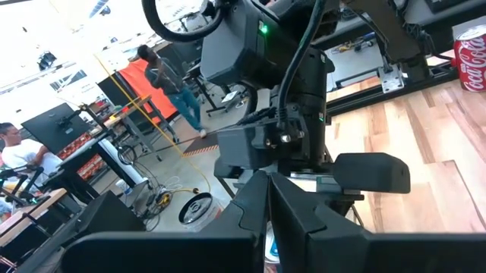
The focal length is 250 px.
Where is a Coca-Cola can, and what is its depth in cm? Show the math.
Pixel: (469, 44)
Edge pixels: (470, 29), (470, 90)
Size in the image = 90 − 29 = 61 px
True size ≈ 12.5 cm
Distance = focal length × true size ÷ size in the image = 250 × 12.5 ÷ 61 = 51.2 cm
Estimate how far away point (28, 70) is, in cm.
420.7
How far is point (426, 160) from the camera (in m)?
0.446
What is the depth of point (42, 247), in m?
2.144
